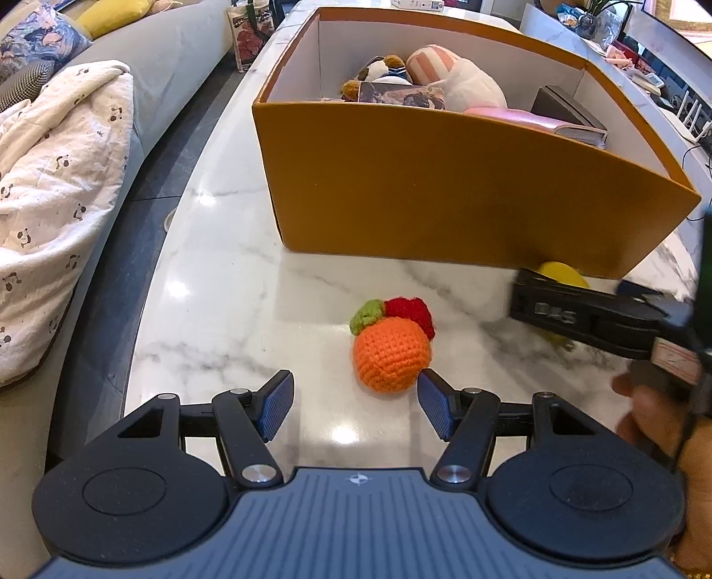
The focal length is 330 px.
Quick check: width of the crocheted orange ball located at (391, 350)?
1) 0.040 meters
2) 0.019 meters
1

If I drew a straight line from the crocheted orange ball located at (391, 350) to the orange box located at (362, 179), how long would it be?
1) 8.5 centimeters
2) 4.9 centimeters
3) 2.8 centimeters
1

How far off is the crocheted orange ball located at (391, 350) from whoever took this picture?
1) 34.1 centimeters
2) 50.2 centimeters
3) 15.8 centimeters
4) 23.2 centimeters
3

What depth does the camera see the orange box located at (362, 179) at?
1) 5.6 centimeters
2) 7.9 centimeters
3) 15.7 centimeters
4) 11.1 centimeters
3

